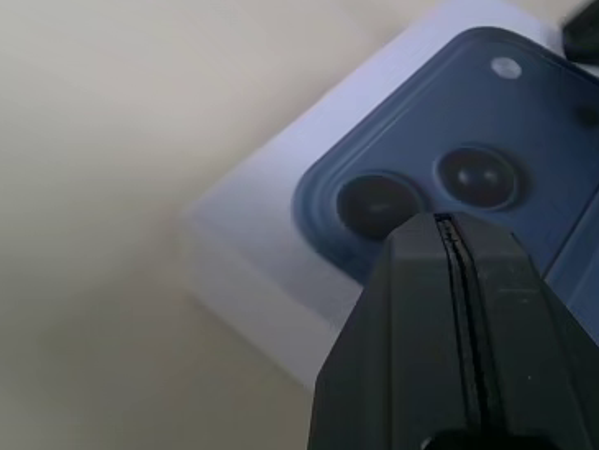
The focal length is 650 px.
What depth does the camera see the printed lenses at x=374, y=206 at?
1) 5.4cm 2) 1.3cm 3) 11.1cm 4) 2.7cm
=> 3) 11.1cm
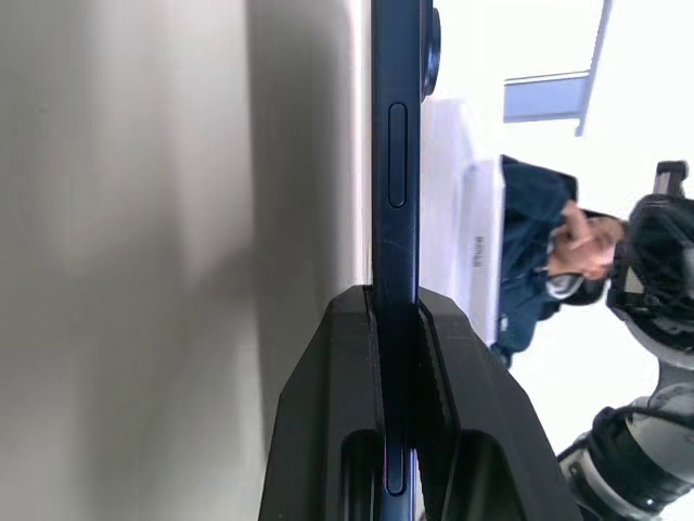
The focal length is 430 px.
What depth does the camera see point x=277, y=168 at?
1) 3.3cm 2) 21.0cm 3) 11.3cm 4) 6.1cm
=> 3) 11.3cm
